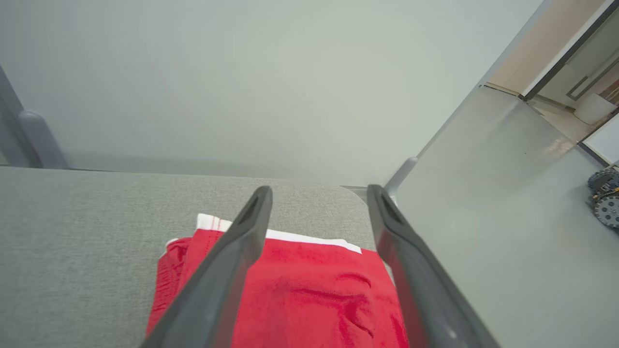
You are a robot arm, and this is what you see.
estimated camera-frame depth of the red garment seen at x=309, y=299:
0.223 m
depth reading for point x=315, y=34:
0.443 m
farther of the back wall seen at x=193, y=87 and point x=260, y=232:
the back wall seen at x=193, y=87
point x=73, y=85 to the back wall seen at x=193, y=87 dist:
0.211 m
